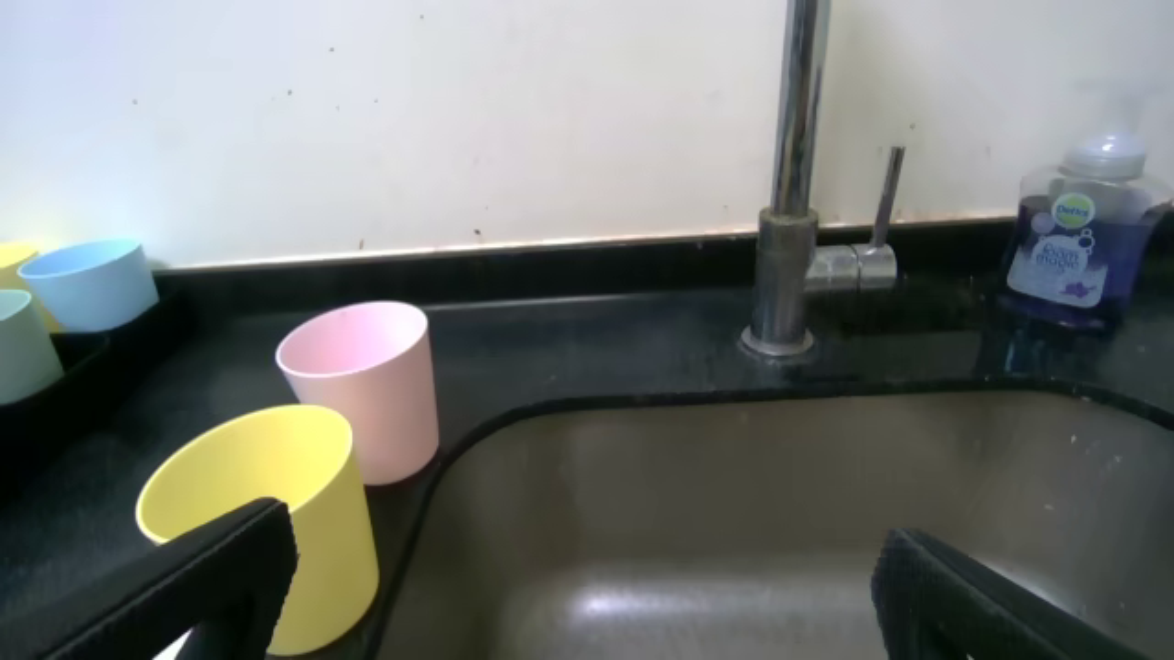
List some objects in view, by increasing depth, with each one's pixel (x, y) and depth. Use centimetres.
1. yellow cup: [301, 457]; 26.4 cm
2. pink cup: [371, 363]; 34.4 cm
3. metal faucet: [789, 263]; 38.5 cm
4. purple soap dispenser bottle: [1083, 228]; 40.5 cm
5. black tray: [103, 369]; 41.5 cm
6. light blue cup: [98, 285]; 43.2 cm
7. sink: [723, 530]; 43.8 cm

